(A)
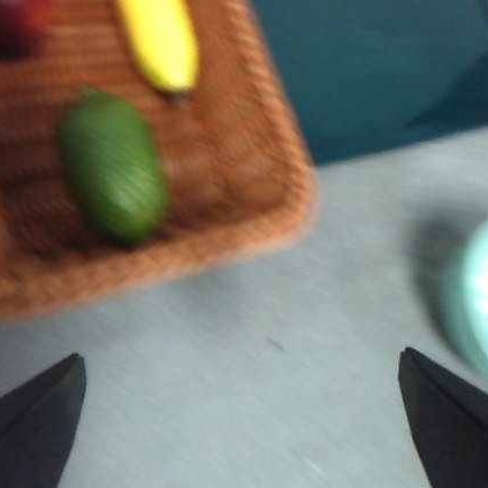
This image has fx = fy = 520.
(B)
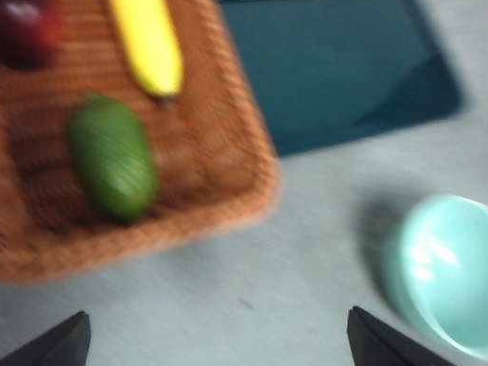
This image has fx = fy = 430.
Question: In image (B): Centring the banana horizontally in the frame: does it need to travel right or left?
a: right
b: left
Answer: a

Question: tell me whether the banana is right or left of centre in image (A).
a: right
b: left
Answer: b

